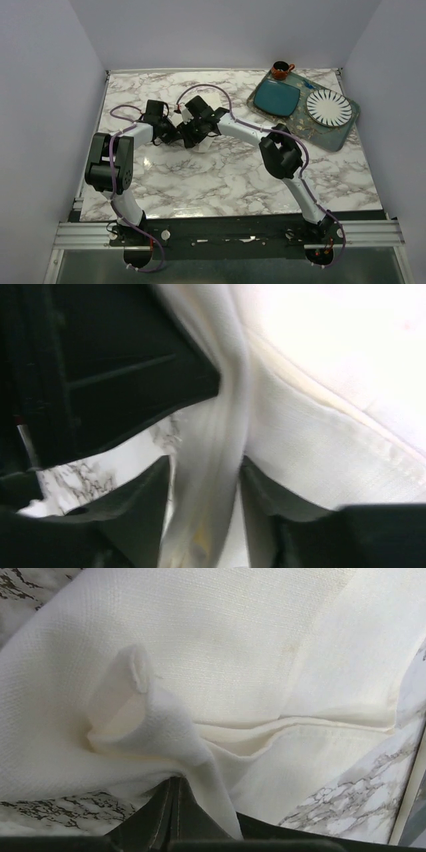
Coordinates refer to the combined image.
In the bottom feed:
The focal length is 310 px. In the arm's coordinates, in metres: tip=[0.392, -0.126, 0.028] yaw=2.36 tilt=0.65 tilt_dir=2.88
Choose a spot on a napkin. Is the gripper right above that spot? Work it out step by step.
Napkin: pixel (210, 647)
Spot straight below the gripper: (161, 770)
Error right in the image ≈ 0.028 m
Error up in the image ≈ 0.059 m
Image right, in the arm's axes = (cos(yaw), sin(yaw)) = (cos(2.36), sin(2.36)) = (-0.710, 0.704)
Image up, in the arm's axes = (-sin(yaw), cos(yaw)) = (-0.704, -0.710)
Move = error right * image right + error up * image up = 0.028 * (-0.710, 0.704) + 0.059 * (-0.704, -0.710) = (-0.061, -0.022) m
Goal = tip + move = (0.392, -0.126) + (-0.061, -0.022) = (0.331, -0.148) m
Distance to move = sqrt((-0.061)^2 + (-0.022)^2) = 0.065 m
Lined up (within 0.02 m)? 0.065 >= 0.02, so no
